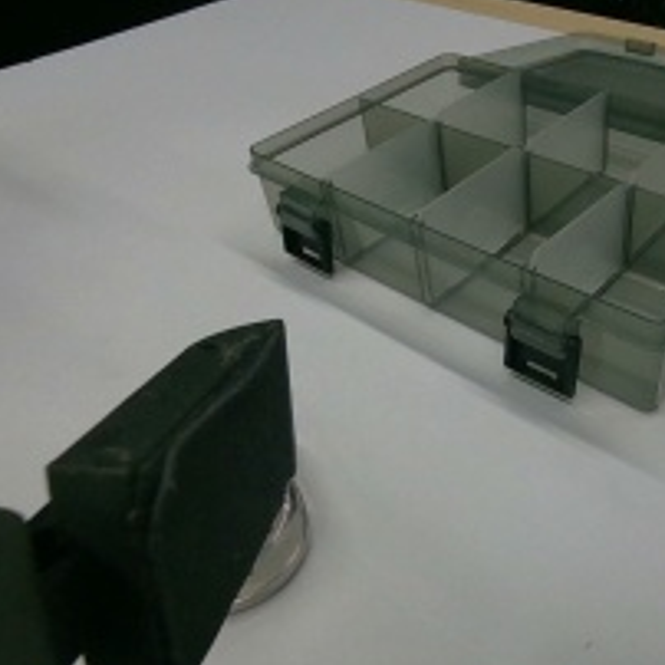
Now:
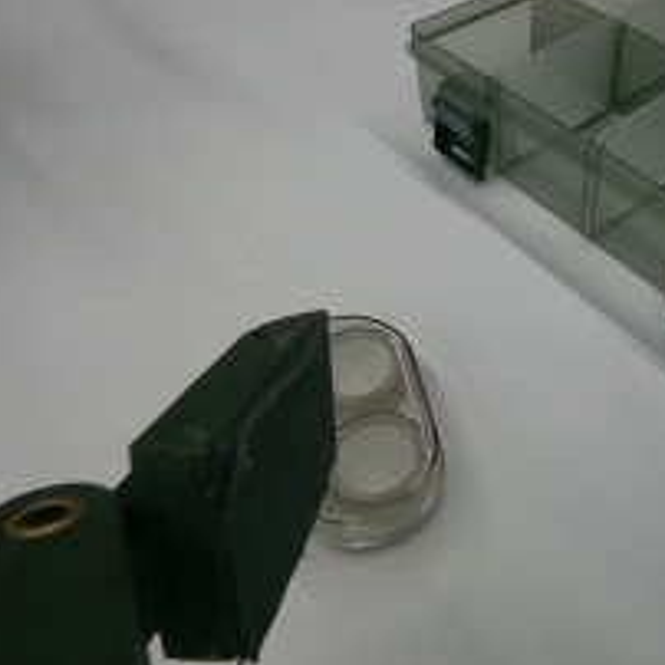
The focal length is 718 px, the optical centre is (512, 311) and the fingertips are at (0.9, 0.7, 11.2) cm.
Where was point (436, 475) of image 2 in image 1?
[296, 530]
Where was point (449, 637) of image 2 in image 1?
out of view
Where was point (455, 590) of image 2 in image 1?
[326, 632]
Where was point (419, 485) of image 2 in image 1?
[278, 539]
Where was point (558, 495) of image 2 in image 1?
[416, 531]
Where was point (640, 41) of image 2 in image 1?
[455, 135]
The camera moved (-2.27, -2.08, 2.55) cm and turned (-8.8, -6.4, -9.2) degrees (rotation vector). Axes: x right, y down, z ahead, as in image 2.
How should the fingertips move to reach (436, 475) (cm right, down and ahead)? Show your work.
Same point in image 1: (296, 530)
Lens distortion: small
Corrected for the turn = (296, 530) rotated by (8.8, 6.4, 9.2) degrees = (364, 381)
Shift in y = 381 - 475 = -94 px
Pixels from centre = 381 - 311 = 70 px
Depth = (focal length * move down - pixels from centre * move ahead) / shift = (718 * (-2.08) - 70 * 2.55) / (-94) = (-1493.44 - 178.5) / (-94) = -1671.94 / (-94) = 17.8 cm
Right of the camera = (x - centre x) * depth / focal length = (436 - 512) * 17.8 / 718 = -1.9 cm
Down from the camera = (y - centre y) * depth / focal length = (475 - 311) * 17.8 / 718 = 4.1 cm
Offset = (right, down, depth) - fingertips = (-1.9, 4.1, 17.8) - (0.9, 0.7, 11.2) = (-2.8, 3.4, 6.6) cm
Between the fingers? no
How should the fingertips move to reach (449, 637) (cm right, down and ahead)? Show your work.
Same point in image 1: out of view, so can't triangulate
Depth ~ 16.4 cm
Right of the camera = (x - centre x) * depth / focal length = (449 - 512) * 16.4 / 718 = -1.4 cm
Down from the camera = (y - centre y) * depth / focal length = (637 - 311) * 16.4 / 718 = 7.4 cm
Offset = (right, down, depth) - fingertips = (-1.4, 7.4, 16.4) - (0.9, 0.7, 11.2) = (-2.3, 6.7, 5.2) cm
Between the fingers? no
